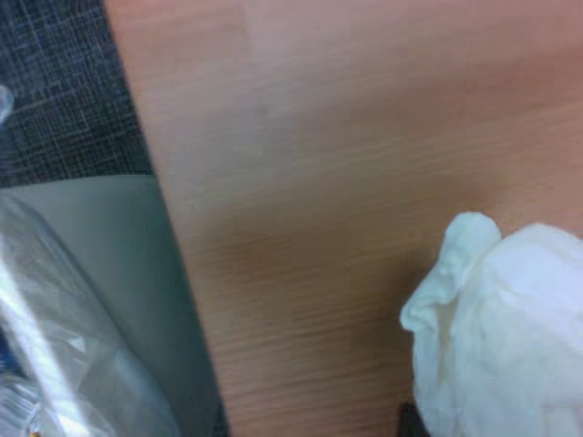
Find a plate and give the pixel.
Not in frame.
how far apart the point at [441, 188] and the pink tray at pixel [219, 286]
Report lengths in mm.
Pink tray not found.
The point at [379, 177] is how far from the camera in mm?
152 millimetres.
I need to know which of the trash bin at pixel [110, 273] and the point at [546, 204] is farther from the camera.
The trash bin at pixel [110, 273].
